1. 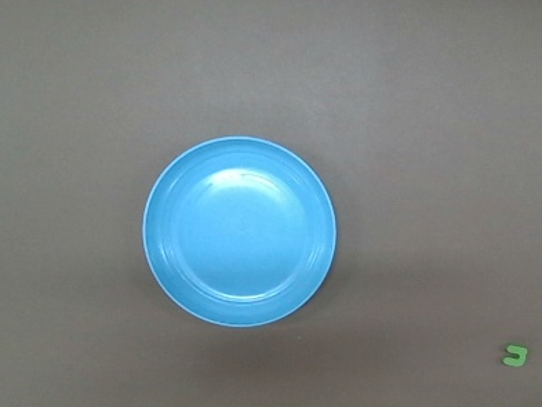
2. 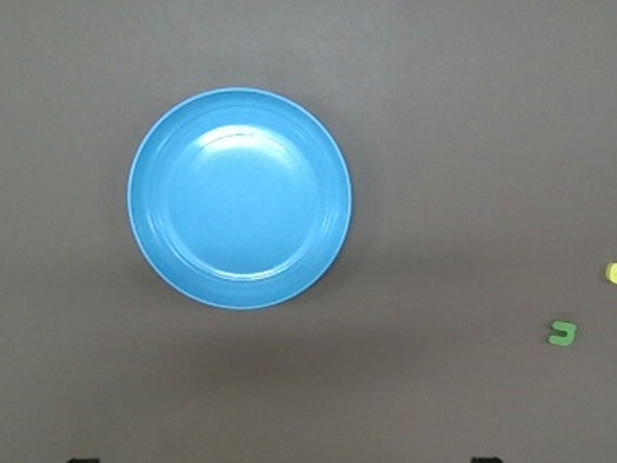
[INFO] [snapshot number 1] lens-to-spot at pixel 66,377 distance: 60 cm
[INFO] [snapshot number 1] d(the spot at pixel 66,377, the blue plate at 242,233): 25 cm
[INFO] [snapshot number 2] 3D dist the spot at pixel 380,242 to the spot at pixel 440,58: 18 cm
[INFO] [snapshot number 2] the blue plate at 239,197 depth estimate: 58 cm
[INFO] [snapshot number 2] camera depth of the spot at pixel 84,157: 57 cm
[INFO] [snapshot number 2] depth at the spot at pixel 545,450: 62 cm
